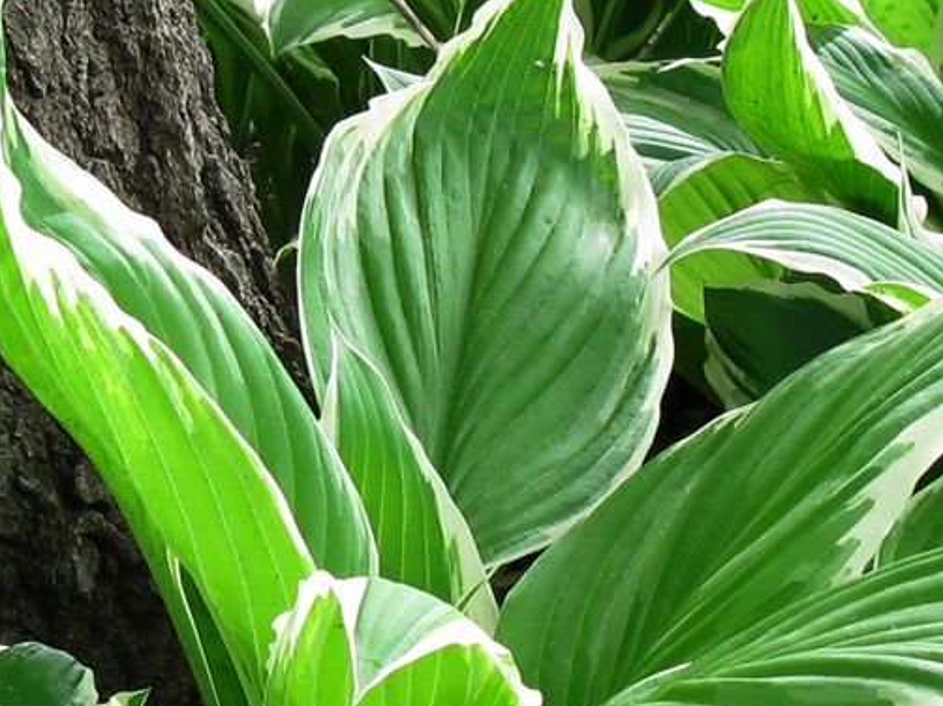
Q: Where along the depth axis is the variegated hosta leaf at (908, 658), counting from the camera (centimetres)? Format: JSON
A: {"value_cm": 77.1}
Q: Where along the depth axis is the green leaf at (500, 269), counting from the camera (centimetres)? Format: JSON
A: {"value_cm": 93.5}
Q: Is the green leaf at (500, 269) small enough across to fit a 19 centimetres opening? Format: JSON
A: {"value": true}
